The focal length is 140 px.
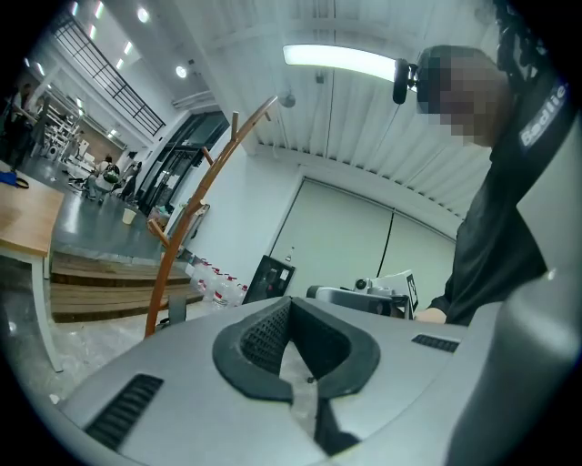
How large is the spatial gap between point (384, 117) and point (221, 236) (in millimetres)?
2925

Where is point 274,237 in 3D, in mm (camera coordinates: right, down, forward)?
(-281, 98, 2249)

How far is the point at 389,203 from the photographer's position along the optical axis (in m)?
2.226

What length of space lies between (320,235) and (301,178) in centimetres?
112.4

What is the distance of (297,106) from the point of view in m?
1.473

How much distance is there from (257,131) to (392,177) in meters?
2.537

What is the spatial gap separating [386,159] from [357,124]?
725 mm

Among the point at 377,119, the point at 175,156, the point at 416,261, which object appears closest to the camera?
the point at 377,119

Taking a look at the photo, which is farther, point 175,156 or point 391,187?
point 175,156

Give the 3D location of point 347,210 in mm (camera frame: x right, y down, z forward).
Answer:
(1015, -368, 2346)

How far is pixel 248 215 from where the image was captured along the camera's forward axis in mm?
2316

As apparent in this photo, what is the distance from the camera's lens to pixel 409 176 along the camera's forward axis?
1.735 meters

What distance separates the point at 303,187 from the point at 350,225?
1102 millimetres

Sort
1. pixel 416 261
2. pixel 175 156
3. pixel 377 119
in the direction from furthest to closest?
pixel 175 156, pixel 416 261, pixel 377 119

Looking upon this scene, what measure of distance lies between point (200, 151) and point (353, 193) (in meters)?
4.269

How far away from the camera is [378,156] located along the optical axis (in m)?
1.721

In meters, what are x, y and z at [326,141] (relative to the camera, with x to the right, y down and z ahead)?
(0.556, -1.398, 1.884)

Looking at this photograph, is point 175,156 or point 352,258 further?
point 175,156

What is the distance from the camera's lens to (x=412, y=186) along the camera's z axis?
1898 millimetres

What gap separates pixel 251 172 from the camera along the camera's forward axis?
8.248 ft

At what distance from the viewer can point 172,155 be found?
3.494m

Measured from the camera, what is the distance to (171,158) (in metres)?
3.452

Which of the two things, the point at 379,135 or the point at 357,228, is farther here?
the point at 357,228
